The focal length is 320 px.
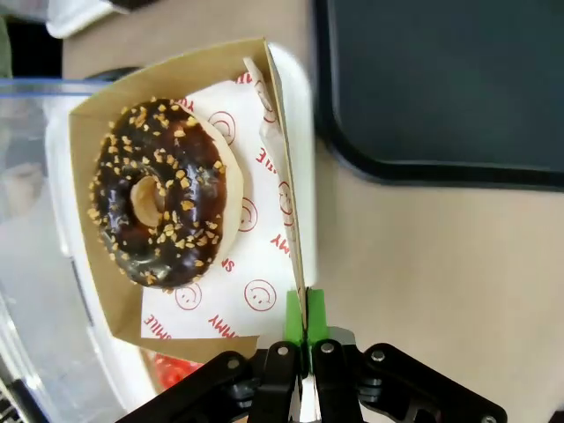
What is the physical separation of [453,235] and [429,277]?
0.038m

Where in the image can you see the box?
[287, 176]

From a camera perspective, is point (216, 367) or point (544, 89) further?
point (544, 89)

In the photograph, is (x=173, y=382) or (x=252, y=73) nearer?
(x=252, y=73)

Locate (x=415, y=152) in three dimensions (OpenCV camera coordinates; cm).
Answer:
(9.6, -4.5, 21.2)

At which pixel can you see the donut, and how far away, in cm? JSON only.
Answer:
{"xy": [164, 191], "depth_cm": 12.8}

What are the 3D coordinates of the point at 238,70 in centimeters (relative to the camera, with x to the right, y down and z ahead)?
(-2.1, -6.9, 13.9)

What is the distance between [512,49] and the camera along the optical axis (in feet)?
0.552

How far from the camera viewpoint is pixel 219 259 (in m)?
0.141

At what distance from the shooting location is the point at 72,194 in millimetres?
326

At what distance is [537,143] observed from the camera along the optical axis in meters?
0.180

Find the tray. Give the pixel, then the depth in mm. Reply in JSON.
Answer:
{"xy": [441, 79], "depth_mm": 193}

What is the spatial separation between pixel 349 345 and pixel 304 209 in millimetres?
131

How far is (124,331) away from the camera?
0.178 metres

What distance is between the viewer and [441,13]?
0.178 m

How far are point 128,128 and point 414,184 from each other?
187 millimetres

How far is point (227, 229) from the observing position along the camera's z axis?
138 millimetres

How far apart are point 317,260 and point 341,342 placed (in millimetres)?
154

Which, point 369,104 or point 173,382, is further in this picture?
point 173,382

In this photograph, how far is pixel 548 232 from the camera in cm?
19.2
